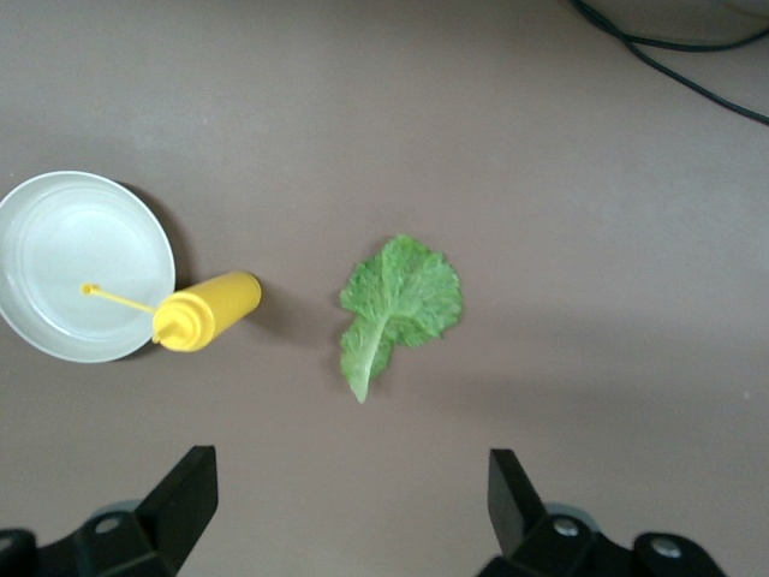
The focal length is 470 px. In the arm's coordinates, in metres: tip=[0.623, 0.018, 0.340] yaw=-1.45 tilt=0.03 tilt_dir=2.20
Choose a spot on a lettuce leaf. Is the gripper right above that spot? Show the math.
Lettuce leaf: pixel (401, 293)
Going straight down, the gripper lands at: (382, 308)
Offset right in the picture ≈ 0.021 m
Offset up in the picture ≈ 0.015 m
Picture right, in the arm's axes = (cos(yaw), sin(yaw)) = (cos(-1.45), sin(-1.45)) = (0.121, -0.993)
Picture up, in the arm's axes = (-sin(yaw), cos(yaw)) = (0.993, 0.121)
Move = offset right × picture right + offset up × picture up = 0.021 × (0.121, -0.993) + 0.015 × (0.993, 0.121) = (0.017, -0.019) m
New position = tip + move = (0.623, 0.018) + (0.017, -0.019) = (0.640, -0.001) m
Distance to move = √(0.017² + (-0.019)²) = 0.025 m
Lined up (within 0.02 m)? 0.025 ≥ 0.02, so no
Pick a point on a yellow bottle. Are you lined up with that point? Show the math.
Yellow bottle: pixel (196, 313)
Going straight down, the gripper lands at: (382, 308)
Offset right in the picture ≈ -0.138 m
Offset up in the picture ≈ 0.019 m
Picture right, in the arm's axes = (cos(yaw), sin(yaw)) = (cos(-1.45), sin(-1.45)) = (0.121, -0.993)
Picture up, in the arm's axes = (-sin(yaw), cos(yaw)) = (0.993, 0.121)
Move = offset right × picture right + offset up × picture up = -0.138 × (0.121, -0.993) + 0.019 × (0.993, 0.121) = (0.002, 0.139) m
New position = tip + move = (0.623, 0.018) + (0.002, 0.139) = (0.625, 0.157) m
Distance to move = √(0.002² + 0.139²) = 0.139 m
Lined up (within 0.02 m)? 0.139 ≥ 0.02, so no
